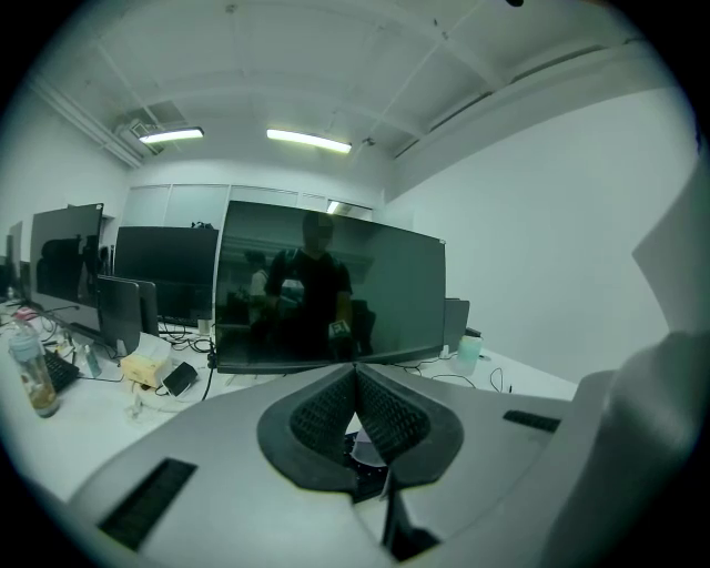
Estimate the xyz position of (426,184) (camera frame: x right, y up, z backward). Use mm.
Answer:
(1100, 1511, -2277)

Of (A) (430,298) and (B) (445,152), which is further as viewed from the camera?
(B) (445,152)

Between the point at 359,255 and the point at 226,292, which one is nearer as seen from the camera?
the point at 226,292

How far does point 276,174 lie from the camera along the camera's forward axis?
255.3cm

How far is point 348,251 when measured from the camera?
397 mm

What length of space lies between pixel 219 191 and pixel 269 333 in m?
3.40

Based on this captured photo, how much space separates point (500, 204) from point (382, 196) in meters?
2.42

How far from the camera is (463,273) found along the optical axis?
5.442 ft

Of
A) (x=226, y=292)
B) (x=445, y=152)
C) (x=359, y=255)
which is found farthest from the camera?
(x=445, y=152)

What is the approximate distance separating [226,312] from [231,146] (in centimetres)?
371.4

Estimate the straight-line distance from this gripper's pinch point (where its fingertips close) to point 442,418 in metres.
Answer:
0.07

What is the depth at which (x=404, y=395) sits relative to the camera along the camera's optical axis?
0.07 m

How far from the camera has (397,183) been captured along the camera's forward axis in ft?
9.97

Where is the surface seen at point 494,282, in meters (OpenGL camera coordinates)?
(1.310, -0.003, -1.324)

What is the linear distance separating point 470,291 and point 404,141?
317.9cm

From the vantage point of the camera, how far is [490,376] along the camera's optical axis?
0.49m

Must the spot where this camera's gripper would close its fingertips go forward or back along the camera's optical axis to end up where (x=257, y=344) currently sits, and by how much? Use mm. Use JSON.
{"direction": "forward", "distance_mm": 204}

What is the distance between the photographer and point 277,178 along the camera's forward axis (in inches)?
101.28

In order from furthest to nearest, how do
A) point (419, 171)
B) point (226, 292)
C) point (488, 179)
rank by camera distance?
point (419, 171)
point (488, 179)
point (226, 292)

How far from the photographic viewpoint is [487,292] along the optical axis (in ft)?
4.53

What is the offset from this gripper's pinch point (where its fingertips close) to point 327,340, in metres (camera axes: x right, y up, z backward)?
(-0.071, -0.080, -0.261)

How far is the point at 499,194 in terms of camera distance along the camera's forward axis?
4.109 feet

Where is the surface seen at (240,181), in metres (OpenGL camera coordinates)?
(-2.024, 1.774, -2.351)

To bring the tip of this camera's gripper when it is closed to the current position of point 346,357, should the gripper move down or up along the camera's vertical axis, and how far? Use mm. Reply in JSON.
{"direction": "down", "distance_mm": 131}

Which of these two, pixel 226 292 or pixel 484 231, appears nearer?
pixel 226 292

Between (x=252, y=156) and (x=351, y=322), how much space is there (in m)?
3.56

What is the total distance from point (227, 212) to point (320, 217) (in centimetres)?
20.9
